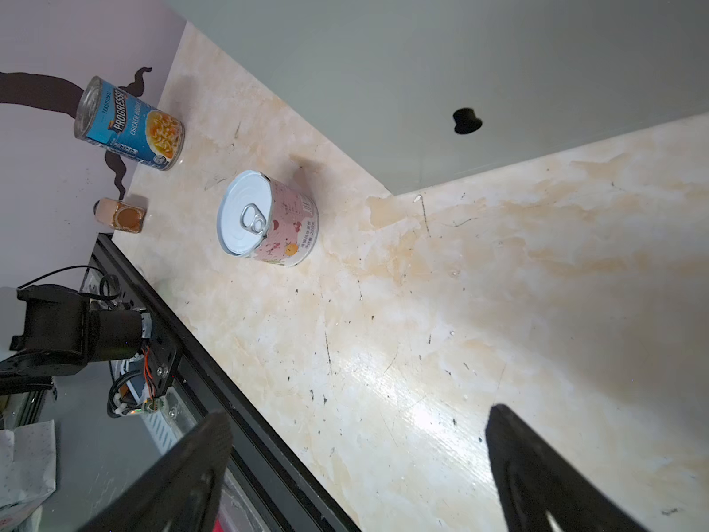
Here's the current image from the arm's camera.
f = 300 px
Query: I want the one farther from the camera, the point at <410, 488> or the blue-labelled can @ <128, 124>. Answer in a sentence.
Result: The farther one is the blue-labelled can @ <128, 124>.
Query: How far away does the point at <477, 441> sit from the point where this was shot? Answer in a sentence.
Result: It's about 19.7 centimeters away.
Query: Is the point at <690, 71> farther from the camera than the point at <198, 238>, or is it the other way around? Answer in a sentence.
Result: The point at <198, 238> is farther.
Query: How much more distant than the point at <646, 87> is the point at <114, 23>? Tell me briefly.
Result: 38.4 centimeters, approximately.
